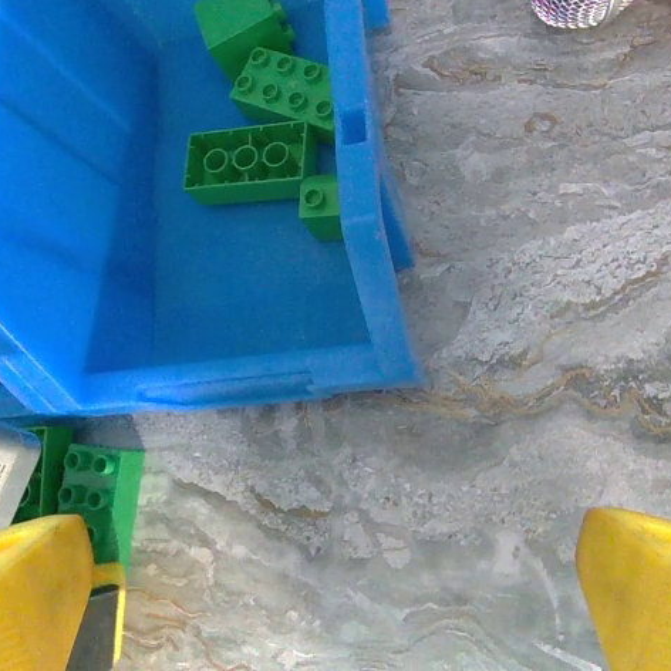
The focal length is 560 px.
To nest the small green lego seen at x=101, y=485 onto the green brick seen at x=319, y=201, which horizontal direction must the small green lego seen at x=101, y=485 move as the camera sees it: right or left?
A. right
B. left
A

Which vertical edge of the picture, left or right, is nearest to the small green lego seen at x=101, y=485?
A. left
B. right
A

